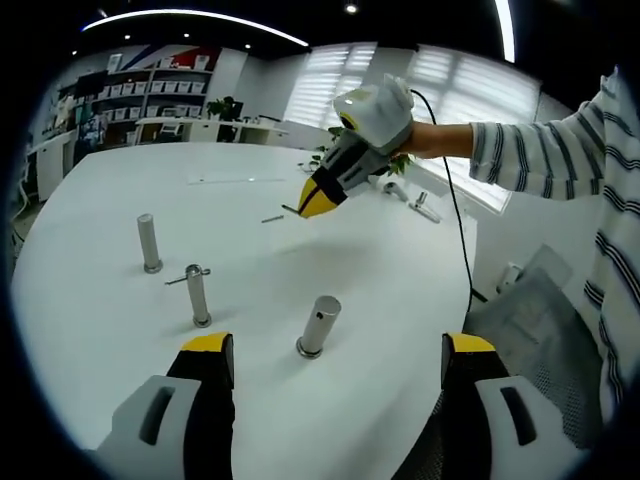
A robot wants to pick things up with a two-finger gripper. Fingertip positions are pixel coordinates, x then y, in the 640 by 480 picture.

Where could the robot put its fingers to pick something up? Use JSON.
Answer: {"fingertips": [[294, 316], [340, 338]]}

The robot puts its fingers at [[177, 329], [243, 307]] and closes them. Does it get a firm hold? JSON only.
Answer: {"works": false, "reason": "misses"}

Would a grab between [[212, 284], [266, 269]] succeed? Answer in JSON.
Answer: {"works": false, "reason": "finger_hits_object"}

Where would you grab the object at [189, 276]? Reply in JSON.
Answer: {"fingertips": [[182, 291], [218, 302]]}

